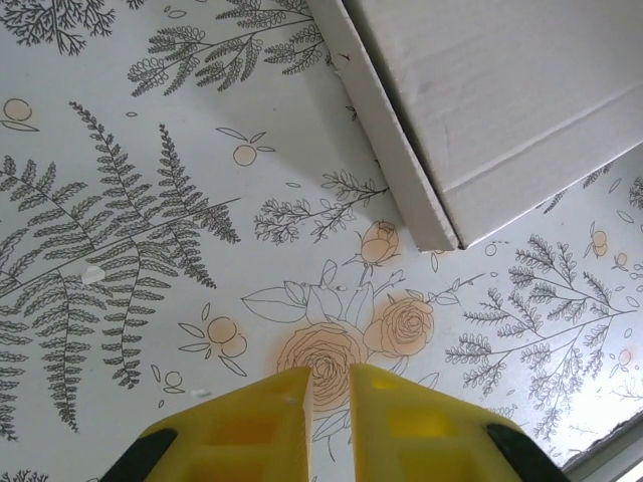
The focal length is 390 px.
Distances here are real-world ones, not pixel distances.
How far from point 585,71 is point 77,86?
18.8 cm

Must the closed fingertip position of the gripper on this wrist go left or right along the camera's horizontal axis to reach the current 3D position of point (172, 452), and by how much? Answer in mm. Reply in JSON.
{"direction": "left", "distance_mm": 25}

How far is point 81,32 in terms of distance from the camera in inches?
5.10

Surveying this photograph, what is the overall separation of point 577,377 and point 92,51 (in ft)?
0.858

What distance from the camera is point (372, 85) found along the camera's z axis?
13.5 centimetres

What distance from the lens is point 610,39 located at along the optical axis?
0.157 meters

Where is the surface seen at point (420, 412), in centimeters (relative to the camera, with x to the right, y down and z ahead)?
(1.7, 3.1, 7.1)

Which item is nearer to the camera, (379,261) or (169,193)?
(169,193)

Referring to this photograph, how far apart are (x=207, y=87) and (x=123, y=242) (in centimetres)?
6.3

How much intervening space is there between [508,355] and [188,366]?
14.8 centimetres

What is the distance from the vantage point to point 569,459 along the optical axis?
0.674 ft

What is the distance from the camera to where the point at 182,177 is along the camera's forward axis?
14.1 cm

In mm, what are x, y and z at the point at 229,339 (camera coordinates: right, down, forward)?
(-36, 38, 150)

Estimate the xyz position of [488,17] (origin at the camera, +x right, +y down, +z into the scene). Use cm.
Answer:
(5.9, -8.1, 14.0)

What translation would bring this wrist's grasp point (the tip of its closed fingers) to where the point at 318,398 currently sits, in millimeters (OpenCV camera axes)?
(-4, 30, 68)

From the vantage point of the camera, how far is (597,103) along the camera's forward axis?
0.509ft

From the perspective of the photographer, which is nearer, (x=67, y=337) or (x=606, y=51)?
(x=67, y=337)

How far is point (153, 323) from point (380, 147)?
108 mm

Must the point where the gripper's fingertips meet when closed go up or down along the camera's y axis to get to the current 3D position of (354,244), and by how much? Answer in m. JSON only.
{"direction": "up", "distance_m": 0.033}

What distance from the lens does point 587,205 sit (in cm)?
20.0

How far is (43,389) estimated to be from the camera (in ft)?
0.432

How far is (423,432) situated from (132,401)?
11.3 centimetres

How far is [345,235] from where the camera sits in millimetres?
161

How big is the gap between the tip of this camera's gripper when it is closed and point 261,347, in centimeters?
6.6
